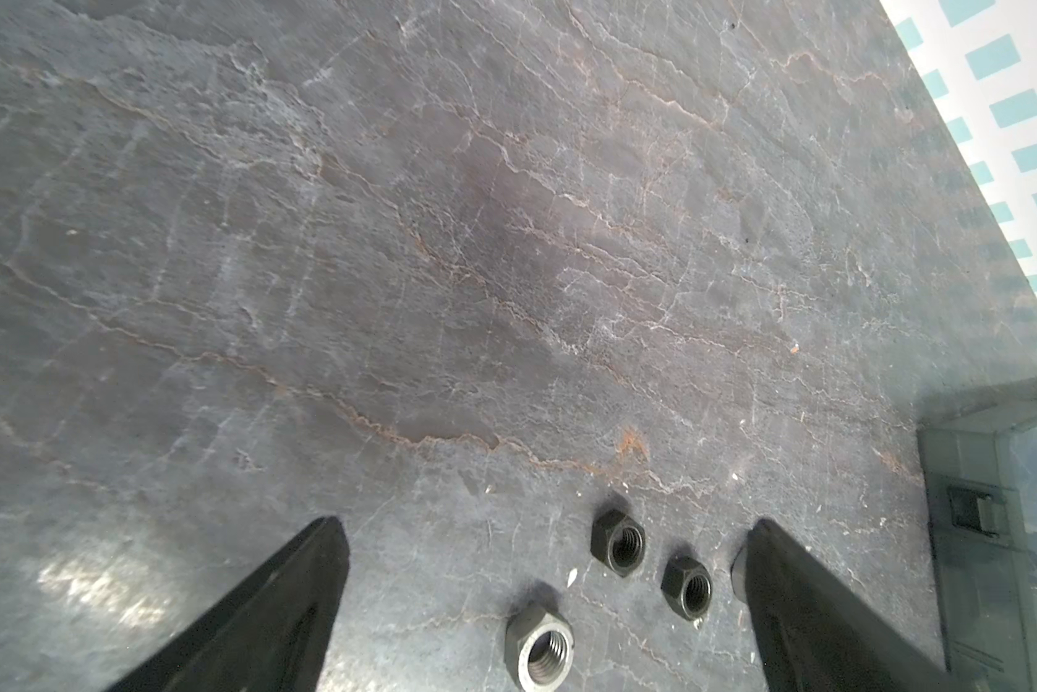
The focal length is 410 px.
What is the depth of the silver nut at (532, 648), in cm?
15.7
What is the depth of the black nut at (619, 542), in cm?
17.5
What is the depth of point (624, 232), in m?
0.21
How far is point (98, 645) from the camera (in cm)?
11.0
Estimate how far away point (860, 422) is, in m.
0.29
